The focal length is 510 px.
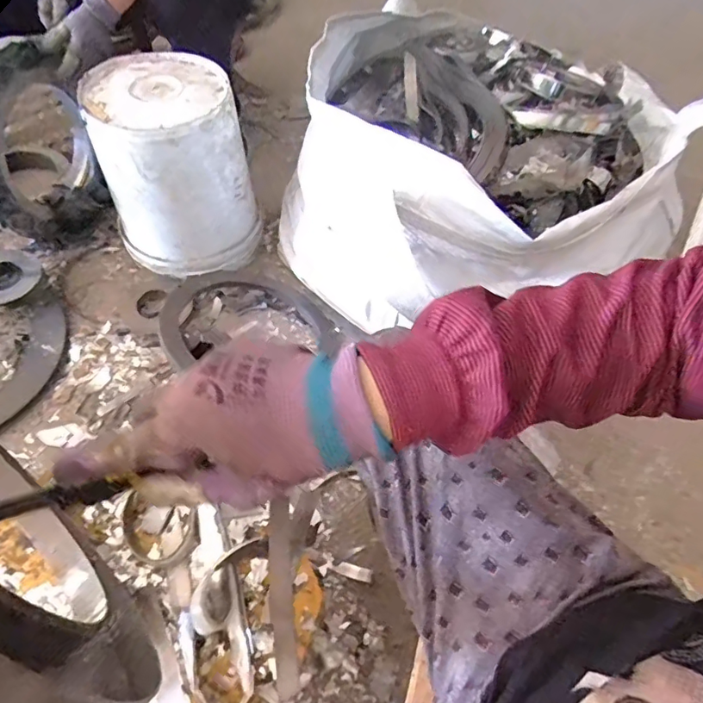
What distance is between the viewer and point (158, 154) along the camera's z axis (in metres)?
0.857

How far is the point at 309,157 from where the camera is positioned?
0.896 m

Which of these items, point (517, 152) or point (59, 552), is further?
point (517, 152)

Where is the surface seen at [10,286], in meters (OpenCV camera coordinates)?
(-0.698, -0.133, 1.041)

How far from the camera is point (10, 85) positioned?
0.971m

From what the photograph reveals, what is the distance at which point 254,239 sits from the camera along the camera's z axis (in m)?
1.182

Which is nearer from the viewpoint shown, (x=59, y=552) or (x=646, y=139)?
(x=59, y=552)

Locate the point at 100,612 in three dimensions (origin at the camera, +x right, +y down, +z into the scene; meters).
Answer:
(-0.206, 0.214, 0.417)

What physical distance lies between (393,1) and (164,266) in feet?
2.600

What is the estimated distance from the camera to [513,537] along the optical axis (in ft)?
1.514

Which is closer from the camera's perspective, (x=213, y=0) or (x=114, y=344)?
(x=114, y=344)

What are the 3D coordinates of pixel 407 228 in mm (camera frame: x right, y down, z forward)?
(79, -172, 712)

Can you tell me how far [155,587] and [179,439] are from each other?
41.8cm

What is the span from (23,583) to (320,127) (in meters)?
0.725

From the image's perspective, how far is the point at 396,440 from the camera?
0.249 meters

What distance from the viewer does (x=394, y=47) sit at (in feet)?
3.568

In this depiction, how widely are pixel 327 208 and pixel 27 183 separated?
78.8 centimetres

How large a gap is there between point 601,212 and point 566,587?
52.6 centimetres

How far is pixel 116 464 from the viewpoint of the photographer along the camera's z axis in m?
0.246

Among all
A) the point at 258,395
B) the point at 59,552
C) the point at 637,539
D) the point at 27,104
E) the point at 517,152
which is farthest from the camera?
the point at 27,104

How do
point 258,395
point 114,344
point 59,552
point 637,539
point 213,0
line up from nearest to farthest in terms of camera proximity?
point 258,395, point 59,552, point 637,539, point 114,344, point 213,0

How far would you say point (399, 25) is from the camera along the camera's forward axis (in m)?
1.062

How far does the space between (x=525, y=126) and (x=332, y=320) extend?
522mm
